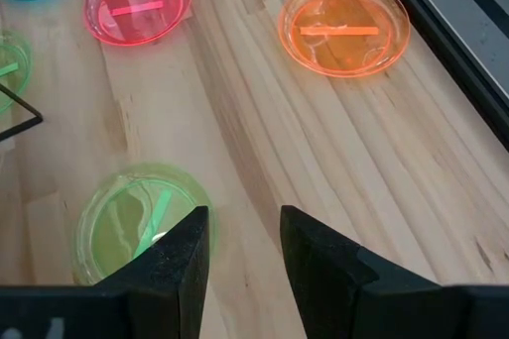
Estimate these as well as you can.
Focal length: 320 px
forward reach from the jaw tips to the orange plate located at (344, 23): 36.1 centimeters.
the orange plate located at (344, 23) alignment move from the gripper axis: Right by 15.5 centimeters / up by 8.0 centimeters.
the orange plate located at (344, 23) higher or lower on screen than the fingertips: Higher.
